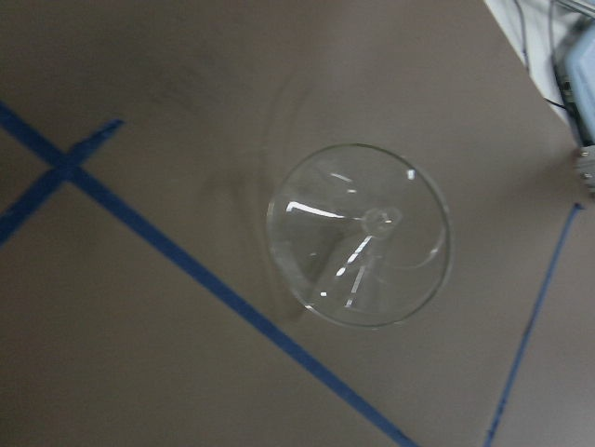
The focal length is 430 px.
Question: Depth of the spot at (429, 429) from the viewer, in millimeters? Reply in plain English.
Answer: Roughly 358 millimetres from the viewpoint.

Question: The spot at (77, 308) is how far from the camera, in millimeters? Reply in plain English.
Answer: Its depth is about 225 millimetres.

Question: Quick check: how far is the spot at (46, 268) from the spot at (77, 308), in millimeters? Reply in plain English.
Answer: Looks like 26 millimetres.

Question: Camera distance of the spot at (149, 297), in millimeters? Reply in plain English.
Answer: 244 millimetres.

